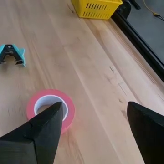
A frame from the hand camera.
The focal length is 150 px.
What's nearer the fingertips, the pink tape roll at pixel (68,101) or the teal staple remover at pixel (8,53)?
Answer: The pink tape roll
